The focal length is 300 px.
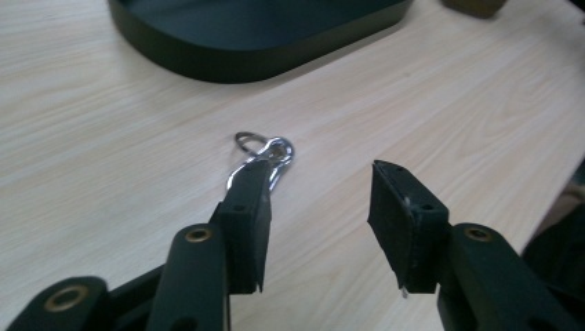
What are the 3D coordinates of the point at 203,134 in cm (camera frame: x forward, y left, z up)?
(17.9, 5.3, 1.9)

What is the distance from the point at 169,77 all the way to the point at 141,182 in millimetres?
74

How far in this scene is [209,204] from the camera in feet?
0.53

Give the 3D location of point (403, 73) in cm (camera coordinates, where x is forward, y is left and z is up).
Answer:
(25.8, -9.6, 8.0)

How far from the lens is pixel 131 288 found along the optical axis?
66mm

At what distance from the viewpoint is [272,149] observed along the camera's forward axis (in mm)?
187

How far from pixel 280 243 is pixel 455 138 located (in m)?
0.17

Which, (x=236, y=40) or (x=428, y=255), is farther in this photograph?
(x=236, y=40)

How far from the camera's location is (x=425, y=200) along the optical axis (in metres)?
0.08

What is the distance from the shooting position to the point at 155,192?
0.513ft

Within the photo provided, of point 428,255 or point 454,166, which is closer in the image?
point 428,255

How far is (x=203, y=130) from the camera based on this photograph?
0.593 feet

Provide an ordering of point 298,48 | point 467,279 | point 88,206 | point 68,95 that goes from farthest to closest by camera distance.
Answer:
1. point 298,48
2. point 68,95
3. point 88,206
4. point 467,279

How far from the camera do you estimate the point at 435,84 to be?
263 millimetres

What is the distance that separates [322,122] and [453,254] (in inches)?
5.91

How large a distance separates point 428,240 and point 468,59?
292mm

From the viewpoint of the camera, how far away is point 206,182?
16.6 cm

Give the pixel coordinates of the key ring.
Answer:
(266, 152)
